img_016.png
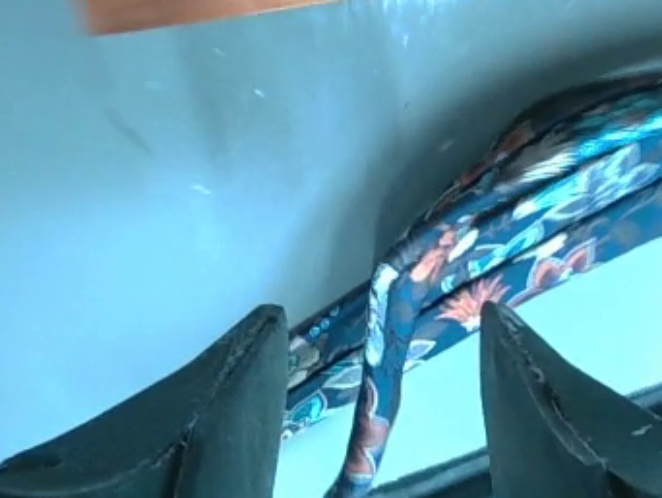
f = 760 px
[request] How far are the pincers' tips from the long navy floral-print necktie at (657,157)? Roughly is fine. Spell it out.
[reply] eleven centimetres
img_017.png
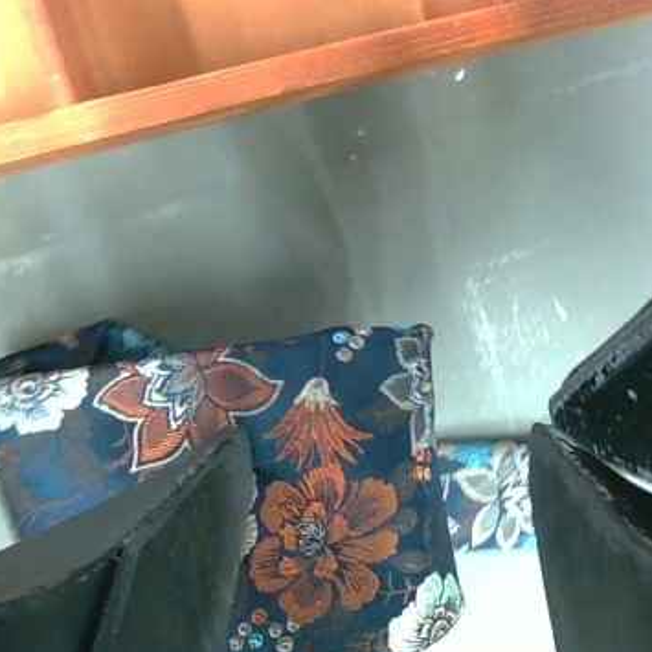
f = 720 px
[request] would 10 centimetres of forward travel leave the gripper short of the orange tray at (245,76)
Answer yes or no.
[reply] no
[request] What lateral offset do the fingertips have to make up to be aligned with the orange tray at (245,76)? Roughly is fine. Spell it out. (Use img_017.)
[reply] three centimetres to the left
